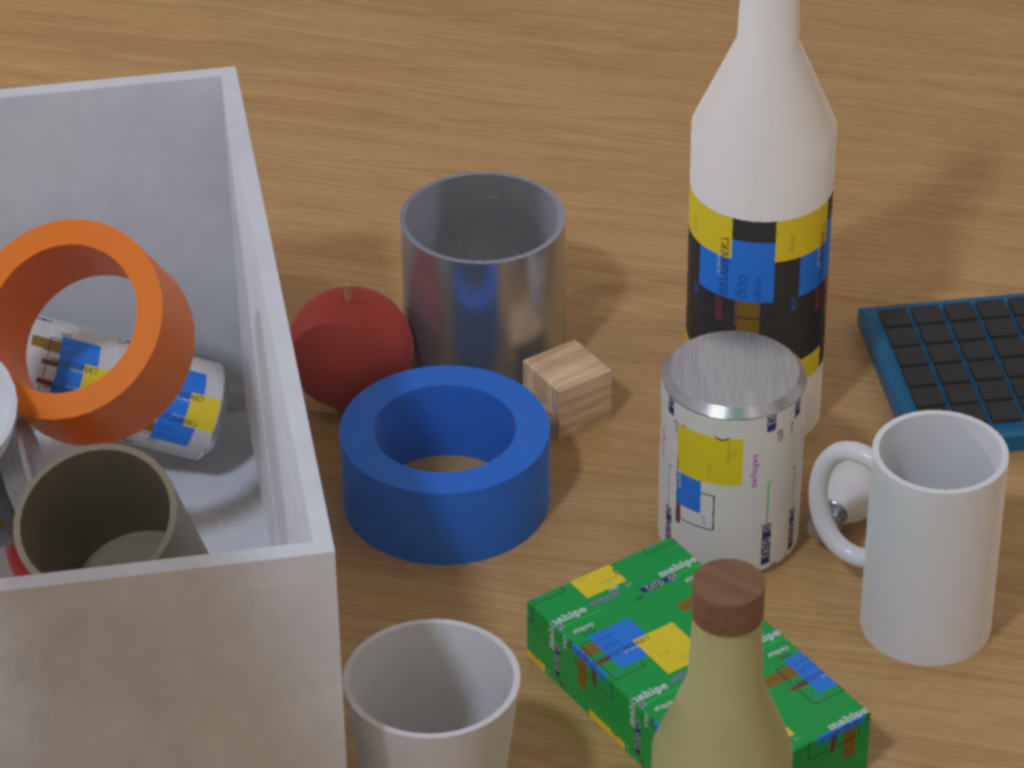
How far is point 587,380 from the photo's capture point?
175.8 cm

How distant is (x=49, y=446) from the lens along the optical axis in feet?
5.59

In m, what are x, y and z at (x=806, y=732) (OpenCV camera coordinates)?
(0.140, 0.165, 1.527)

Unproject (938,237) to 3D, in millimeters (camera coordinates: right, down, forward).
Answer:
(255, -88, 1927)

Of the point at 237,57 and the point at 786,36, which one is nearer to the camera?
the point at 786,36

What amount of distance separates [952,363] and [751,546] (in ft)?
0.68

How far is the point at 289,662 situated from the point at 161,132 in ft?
1.29

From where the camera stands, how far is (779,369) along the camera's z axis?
5.370 ft

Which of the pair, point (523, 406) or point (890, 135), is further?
point (890, 135)

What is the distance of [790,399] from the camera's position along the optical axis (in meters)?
1.62

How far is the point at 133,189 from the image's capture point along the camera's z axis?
169.2 centimetres

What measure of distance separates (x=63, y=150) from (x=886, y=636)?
0.49 m

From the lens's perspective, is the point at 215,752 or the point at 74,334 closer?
the point at 215,752

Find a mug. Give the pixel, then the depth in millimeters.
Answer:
[483,295], 1750 millimeters

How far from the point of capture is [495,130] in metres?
2.03

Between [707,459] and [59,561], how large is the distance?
34.4 cm

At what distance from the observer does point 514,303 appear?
69.18 inches

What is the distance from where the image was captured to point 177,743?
1401mm
